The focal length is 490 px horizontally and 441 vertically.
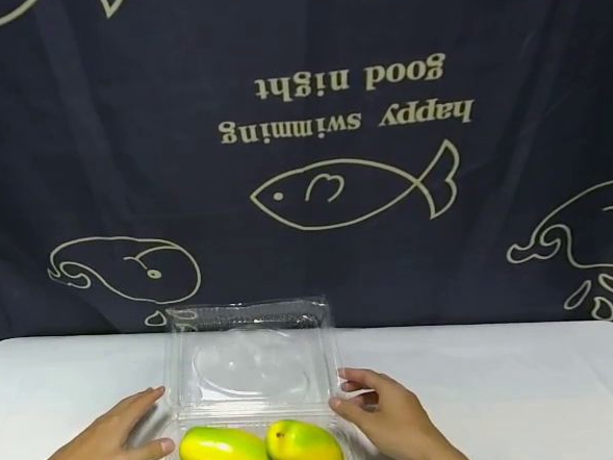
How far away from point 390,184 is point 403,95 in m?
0.109

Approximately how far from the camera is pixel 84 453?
0.451 metres

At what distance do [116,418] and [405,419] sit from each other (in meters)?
0.312

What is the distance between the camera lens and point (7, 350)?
69.7 cm

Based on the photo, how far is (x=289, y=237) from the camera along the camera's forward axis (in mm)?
615

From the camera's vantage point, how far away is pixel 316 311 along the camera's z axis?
0.676 metres

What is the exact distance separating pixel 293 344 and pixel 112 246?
29.2 centimetres

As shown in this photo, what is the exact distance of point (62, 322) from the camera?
71.3 centimetres

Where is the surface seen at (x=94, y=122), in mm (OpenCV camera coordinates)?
(-216, -125, 485)

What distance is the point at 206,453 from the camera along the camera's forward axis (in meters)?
0.503

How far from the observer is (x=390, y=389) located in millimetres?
550

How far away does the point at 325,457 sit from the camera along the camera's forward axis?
19.73 inches

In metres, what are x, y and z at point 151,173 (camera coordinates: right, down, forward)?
(-0.171, -0.072, 0.530)

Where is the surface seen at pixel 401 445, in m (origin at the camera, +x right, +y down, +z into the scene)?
(0.093, 0.237, 0.491)

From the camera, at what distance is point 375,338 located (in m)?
0.776
